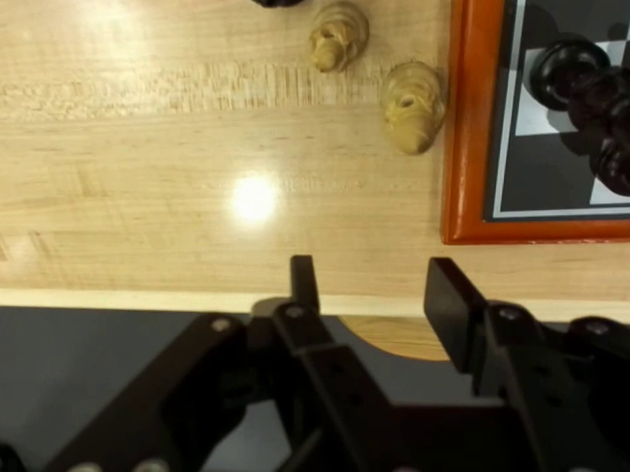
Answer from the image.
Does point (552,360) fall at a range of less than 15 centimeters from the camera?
Yes
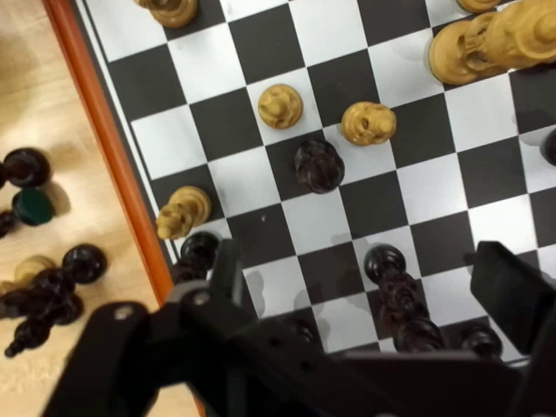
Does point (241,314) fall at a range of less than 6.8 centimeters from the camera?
No
